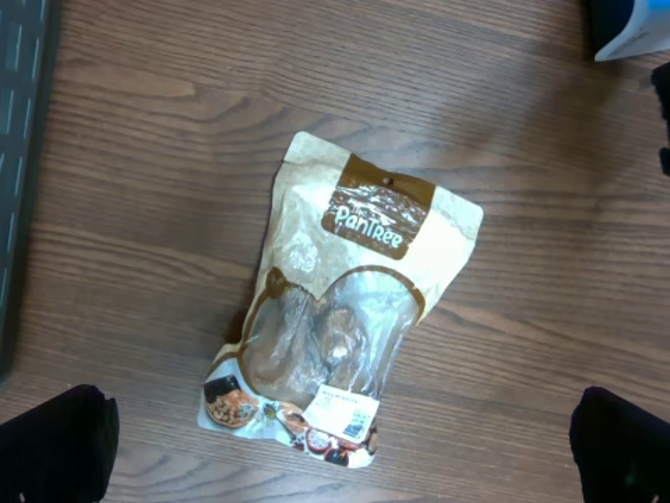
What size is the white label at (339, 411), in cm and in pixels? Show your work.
Physical size ≈ 4.6 cm
Edges: (312, 401), (370, 423)
Apparent size = √((370 − 312)² + (423 − 401)²) = 62 px
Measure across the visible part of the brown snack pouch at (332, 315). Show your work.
Physical size ≈ 21.6 cm
Edges: (282, 442), (390, 173)
Apparent size = √((390 − 282)² + (442 − 173)²) = 290 px
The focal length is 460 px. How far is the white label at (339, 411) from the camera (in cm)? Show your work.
Distance from the camera = focal length × physical size / apparent size = 460 × 4.6 / 62 = 34.1 cm
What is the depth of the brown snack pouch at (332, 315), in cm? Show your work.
Distance from the camera = focal length × physical size / apparent size = 460 × 21.6 / 290 = 34.3 cm
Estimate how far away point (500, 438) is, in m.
0.38
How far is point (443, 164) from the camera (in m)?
0.35
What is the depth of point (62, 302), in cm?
34.0
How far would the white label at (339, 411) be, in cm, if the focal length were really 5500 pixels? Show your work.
Distance from the camera = focal length × physical size / apparent size = 5500 × 4.6 / 62 = 408.1 cm
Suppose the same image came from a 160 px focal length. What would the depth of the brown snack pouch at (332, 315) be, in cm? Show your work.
Distance from the camera = focal length × physical size / apparent size = 160 × 21.6 / 290 = 11.9 cm
